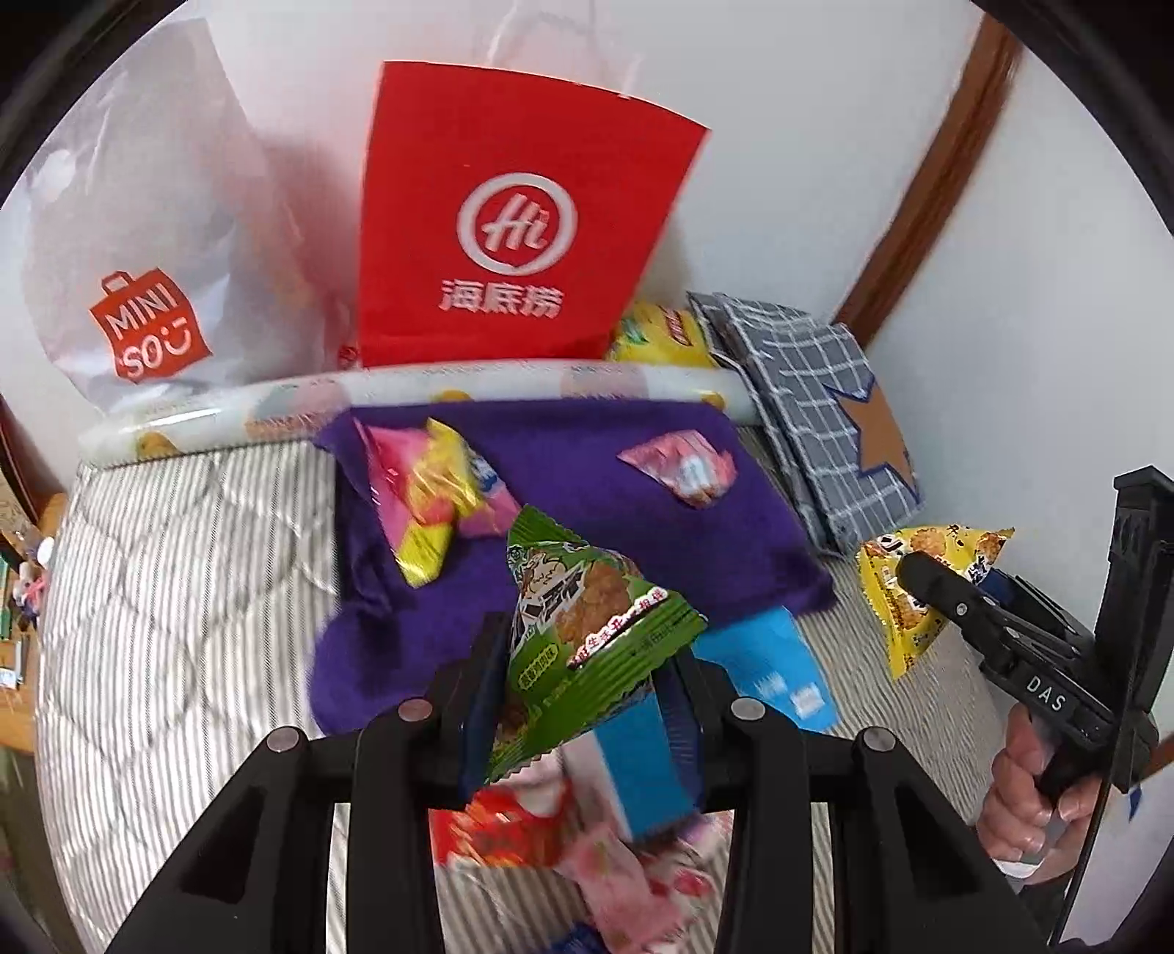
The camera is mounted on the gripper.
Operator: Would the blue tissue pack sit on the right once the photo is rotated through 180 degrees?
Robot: No
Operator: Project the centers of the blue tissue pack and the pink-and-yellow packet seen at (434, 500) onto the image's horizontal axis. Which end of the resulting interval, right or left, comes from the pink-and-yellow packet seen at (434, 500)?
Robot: Left
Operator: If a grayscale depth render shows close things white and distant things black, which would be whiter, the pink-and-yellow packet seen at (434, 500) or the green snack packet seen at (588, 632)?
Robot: The green snack packet
